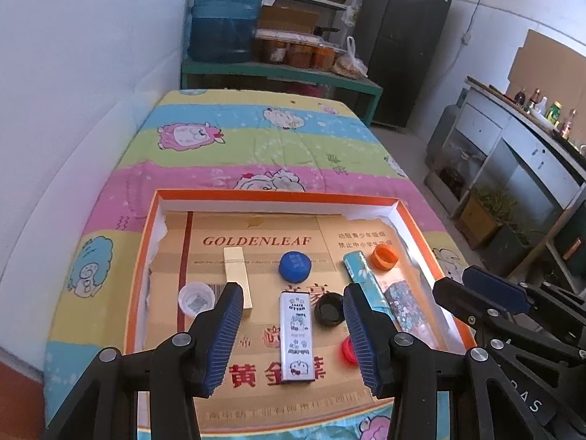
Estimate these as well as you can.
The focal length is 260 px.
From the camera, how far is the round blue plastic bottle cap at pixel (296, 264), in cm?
Its depth is about 23.9 cm.

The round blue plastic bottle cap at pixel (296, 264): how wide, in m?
Close to 0.029 m.

